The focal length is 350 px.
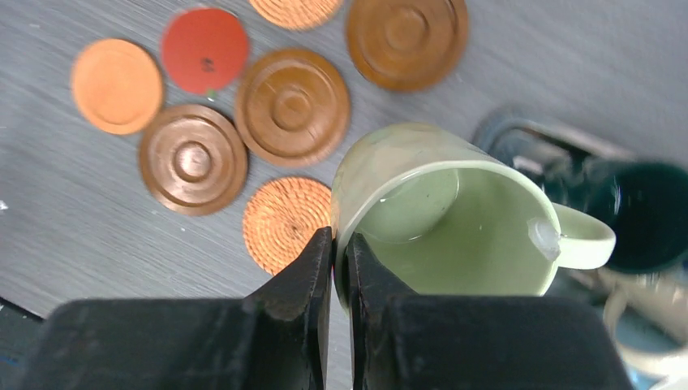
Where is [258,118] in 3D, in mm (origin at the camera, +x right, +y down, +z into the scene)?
(-83, -74, 333)

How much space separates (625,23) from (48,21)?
53.9 cm

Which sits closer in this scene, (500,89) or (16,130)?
(500,89)

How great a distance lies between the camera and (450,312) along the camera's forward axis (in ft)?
0.109

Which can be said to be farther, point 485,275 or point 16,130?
point 16,130

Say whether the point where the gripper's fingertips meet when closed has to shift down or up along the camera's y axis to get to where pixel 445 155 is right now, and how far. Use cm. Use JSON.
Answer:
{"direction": "up", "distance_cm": 3.1}

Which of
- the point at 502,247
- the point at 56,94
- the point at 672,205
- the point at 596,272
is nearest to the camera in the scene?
the point at 502,247

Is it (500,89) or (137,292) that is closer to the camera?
(500,89)

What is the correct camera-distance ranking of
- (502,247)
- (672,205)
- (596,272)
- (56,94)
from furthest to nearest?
(56,94) > (596,272) > (672,205) > (502,247)

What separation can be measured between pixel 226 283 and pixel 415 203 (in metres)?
0.256

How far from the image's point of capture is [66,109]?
34.9 cm

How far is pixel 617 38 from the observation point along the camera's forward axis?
1.031 feet

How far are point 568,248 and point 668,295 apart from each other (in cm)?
20.2

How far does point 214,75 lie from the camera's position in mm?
335

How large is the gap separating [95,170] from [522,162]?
0.429 meters

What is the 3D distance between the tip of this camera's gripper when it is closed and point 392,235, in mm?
64

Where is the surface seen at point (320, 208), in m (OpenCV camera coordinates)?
(-0.026, 0.012, 0.348)

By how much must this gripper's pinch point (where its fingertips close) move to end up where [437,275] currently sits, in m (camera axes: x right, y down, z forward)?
(0.050, 0.023, 0.030)

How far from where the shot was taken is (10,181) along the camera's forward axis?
0.365 meters

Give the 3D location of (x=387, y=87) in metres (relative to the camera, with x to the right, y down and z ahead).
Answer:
(0.038, -0.100, 0.323)

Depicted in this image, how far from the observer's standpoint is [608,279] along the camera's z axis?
1.021ft

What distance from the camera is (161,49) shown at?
33.3 cm

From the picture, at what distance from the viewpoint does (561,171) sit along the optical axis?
316mm

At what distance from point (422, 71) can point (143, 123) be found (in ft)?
0.895

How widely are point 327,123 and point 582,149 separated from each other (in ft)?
0.785

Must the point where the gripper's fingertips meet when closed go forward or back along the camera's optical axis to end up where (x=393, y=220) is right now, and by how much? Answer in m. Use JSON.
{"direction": "forward", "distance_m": 0.053}

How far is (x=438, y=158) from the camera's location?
0.400ft
